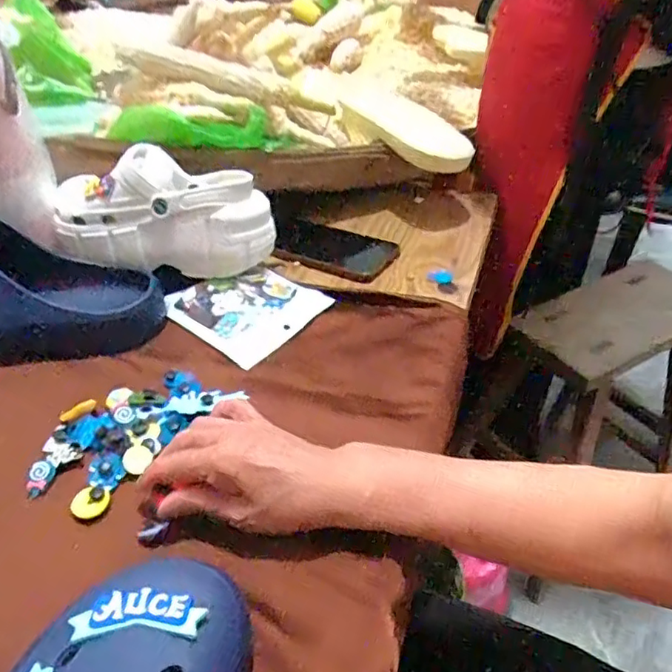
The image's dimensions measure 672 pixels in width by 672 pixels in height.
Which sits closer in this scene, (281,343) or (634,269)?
(281,343)

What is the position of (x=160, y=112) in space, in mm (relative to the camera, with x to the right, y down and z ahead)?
(-180, -229, 603)

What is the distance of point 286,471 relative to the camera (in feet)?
1.163

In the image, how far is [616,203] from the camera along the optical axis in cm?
129.9

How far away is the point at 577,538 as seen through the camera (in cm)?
35.0

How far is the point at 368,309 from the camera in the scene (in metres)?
0.570

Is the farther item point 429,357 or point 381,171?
point 381,171

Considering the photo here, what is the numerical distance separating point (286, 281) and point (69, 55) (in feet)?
2.390

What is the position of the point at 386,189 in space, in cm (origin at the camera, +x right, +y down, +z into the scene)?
(6.4, -18.5, 74.1)

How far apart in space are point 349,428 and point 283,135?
383 millimetres

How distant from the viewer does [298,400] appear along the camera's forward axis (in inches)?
18.96

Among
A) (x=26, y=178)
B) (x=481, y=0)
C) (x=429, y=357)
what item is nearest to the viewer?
(x=429, y=357)

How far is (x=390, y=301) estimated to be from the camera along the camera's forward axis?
1.885ft

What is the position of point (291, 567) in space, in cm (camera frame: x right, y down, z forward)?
(-2.7, 14.1, 35.9)

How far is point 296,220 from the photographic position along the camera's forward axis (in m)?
0.701

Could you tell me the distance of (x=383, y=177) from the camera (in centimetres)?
72.9

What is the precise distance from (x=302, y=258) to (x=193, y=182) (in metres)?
0.139

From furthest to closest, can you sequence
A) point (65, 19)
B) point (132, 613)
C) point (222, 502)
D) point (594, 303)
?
point (65, 19) → point (594, 303) → point (222, 502) → point (132, 613)

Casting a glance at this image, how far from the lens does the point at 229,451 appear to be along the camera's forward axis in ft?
1.191

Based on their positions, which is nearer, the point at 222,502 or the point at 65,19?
the point at 222,502

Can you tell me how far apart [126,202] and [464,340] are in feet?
1.150

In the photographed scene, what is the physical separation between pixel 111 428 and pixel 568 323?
0.654 meters

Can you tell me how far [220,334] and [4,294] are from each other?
0.612 feet
